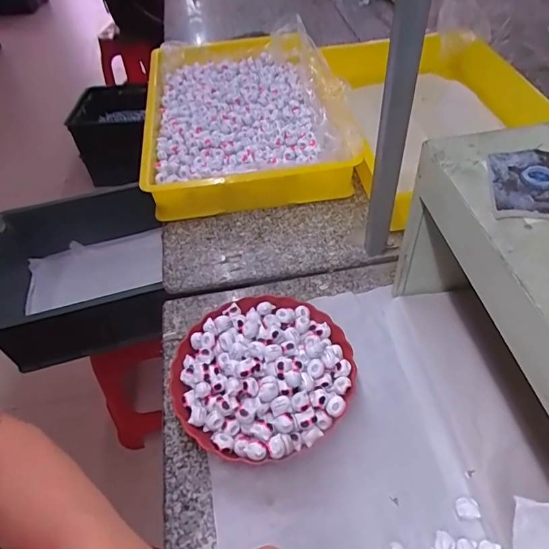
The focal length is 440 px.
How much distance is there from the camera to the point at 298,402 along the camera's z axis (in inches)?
21.67

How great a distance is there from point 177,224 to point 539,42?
1037 mm

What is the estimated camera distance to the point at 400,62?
528mm

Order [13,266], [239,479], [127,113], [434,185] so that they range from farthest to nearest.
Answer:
[127,113] > [13,266] > [239,479] > [434,185]

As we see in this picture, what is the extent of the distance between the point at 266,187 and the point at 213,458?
1.560 ft

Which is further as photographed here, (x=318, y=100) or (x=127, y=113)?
(x=127, y=113)

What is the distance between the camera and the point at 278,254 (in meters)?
0.799

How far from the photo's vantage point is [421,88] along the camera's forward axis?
1.071 meters

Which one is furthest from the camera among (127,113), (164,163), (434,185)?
(127,113)

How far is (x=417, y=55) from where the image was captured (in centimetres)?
52.4

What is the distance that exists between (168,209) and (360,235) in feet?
1.214

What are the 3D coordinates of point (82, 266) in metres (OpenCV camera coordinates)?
(-0.519, -0.023, 1.194)

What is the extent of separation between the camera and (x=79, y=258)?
118.8cm

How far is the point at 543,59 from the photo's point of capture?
1.156m

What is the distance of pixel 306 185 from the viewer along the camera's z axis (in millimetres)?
843

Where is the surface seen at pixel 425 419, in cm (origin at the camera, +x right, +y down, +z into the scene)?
(19.7, 18.9, 57.6)

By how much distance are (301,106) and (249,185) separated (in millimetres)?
337

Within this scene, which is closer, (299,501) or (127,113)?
(299,501)

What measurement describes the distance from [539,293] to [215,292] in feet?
1.670

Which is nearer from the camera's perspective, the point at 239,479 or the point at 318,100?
the point at 239,479

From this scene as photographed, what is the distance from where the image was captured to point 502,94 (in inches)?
43.99

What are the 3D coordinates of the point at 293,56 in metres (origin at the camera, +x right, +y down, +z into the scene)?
(0.050, -0.587, 1.188)

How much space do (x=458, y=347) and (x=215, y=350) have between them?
346 mm
